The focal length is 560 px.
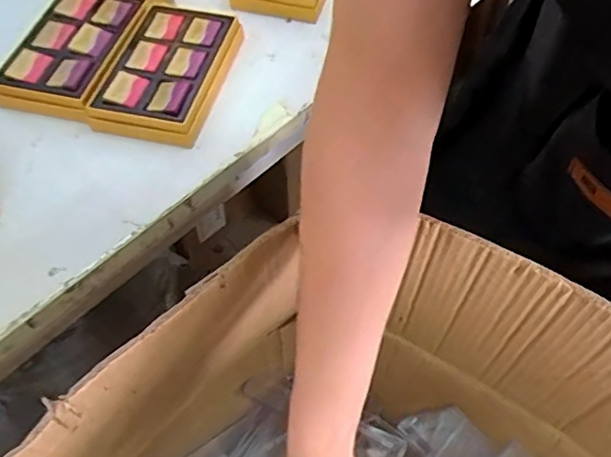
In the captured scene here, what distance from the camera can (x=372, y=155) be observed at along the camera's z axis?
1.005 ft

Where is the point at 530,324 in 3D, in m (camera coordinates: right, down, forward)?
(0.171, 0.073, 0.421)

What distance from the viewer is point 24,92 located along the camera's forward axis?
1.846 feet

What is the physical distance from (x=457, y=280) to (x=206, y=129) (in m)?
0.293

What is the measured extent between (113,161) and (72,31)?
6.76 inches

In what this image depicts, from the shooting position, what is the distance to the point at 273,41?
2.086 feet

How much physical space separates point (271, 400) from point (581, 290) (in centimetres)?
45.6

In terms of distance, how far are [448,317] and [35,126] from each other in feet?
1.442

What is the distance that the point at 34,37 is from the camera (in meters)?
0.597

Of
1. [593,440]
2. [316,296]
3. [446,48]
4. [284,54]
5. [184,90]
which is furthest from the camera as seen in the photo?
[284,54]

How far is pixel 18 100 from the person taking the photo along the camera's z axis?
1.875 feet

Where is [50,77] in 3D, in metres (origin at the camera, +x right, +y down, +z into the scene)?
(-0.255, -0.151, 0.571)

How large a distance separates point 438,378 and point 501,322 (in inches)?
6.44

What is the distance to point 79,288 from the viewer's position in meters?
0.493

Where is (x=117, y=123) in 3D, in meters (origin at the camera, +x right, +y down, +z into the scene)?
(-0.181, -0.102, 0.550)

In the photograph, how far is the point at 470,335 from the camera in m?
0.481

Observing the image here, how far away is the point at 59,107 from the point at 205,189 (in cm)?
16.9

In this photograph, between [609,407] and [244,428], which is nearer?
[609,407]

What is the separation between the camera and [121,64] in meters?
0.578

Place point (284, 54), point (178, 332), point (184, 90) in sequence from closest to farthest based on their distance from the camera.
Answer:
point (178, 332) < point (184, 90) < point (284, 54)

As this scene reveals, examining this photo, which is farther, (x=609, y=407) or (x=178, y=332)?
(x=609, y=407)

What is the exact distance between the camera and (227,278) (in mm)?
384

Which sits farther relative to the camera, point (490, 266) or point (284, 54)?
point (284, 54)
